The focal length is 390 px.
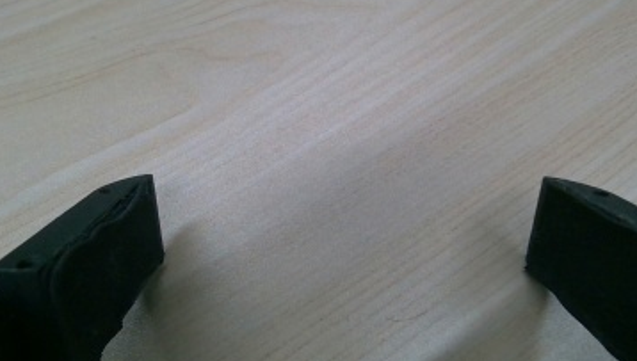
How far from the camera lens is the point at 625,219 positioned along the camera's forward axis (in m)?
0.067

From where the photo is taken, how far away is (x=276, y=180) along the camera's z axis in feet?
0.356

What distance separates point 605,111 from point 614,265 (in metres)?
0.071

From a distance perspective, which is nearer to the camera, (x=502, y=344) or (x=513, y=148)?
(x=502, y=344)

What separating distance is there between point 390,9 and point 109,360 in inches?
5.33

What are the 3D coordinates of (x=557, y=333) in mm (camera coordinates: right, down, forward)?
(57, 36, 93)

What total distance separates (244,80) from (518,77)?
88 millimetres

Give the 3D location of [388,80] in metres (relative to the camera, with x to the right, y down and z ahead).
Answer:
(0.022, -0.032, 0.123)

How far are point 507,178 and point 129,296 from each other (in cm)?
9.9

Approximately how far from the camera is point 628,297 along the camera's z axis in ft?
0.220

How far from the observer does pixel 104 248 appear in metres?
0.067

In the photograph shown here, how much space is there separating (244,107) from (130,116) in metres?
0.035

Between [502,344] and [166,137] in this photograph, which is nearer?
[502,344]

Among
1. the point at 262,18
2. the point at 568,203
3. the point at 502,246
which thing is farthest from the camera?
the point at 262,18

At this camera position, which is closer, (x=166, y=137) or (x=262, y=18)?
(x=166, y=137)

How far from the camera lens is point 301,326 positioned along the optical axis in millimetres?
93

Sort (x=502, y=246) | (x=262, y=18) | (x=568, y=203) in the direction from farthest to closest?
(x=262, y=18) > (x=502, y=246) > (x=568, y=203)

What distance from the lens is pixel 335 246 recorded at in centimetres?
10.1

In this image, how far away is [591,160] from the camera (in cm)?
11.2

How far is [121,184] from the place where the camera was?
0.081 meters

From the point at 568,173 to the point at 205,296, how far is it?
105 mm

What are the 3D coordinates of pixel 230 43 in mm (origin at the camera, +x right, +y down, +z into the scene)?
(-30, -47, 129)

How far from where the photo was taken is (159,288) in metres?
0.096
